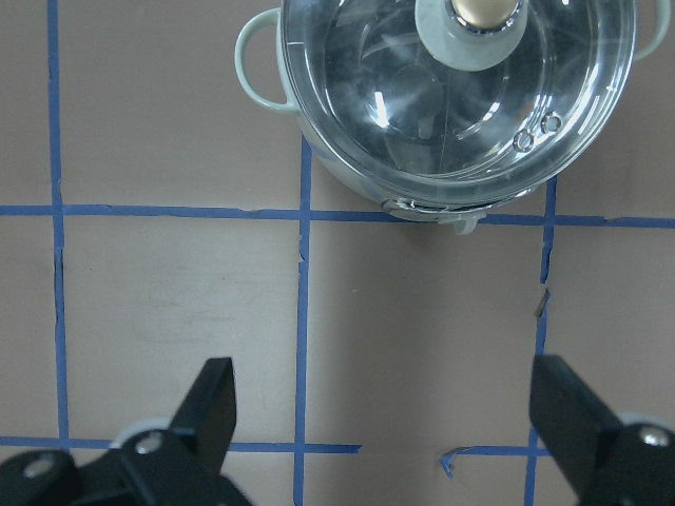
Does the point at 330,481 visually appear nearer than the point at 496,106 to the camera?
No

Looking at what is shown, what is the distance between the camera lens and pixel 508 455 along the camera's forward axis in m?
0.507

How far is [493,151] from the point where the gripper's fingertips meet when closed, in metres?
0.273

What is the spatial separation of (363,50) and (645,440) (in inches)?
13.53

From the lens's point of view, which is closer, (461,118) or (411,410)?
(461,118)

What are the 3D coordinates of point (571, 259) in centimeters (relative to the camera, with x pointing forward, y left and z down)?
(48.8, -22.3, 0.8)

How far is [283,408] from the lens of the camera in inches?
19.67

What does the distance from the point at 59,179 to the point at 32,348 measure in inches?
6.73

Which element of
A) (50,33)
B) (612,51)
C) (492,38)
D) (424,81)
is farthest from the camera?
(50,33)

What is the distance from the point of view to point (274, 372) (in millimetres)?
496

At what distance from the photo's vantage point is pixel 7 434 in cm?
49.9

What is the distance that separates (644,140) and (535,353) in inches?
9.21

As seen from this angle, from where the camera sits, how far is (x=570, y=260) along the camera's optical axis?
48.8cm

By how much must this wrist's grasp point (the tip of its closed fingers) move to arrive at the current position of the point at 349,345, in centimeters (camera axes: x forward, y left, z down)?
(33.5, 0.8, 5.5)

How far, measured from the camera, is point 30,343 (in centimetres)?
49.0

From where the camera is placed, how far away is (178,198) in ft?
1.570

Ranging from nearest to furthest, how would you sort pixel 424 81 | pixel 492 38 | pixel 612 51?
1. pixel 492 38
2. pixel 612 51
3. pixel 424 81

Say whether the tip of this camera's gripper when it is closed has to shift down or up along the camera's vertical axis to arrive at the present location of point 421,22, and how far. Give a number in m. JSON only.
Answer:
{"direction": "up", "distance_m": 0.179}

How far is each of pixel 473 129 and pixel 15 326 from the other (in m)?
0.472

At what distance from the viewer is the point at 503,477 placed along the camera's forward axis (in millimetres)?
508

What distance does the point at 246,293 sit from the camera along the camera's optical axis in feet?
1.603

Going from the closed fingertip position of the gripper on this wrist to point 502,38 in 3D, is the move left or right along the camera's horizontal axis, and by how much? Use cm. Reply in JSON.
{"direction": "right", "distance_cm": 8.0}

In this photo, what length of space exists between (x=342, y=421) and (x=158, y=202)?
0.283 m

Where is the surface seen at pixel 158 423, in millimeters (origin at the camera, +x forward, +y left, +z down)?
(496, 188, 173)

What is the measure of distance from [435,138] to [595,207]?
0.201 m

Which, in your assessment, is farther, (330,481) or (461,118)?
(330,481)

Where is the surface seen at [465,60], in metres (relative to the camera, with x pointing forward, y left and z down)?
(0.301, -0.073, -0.116)
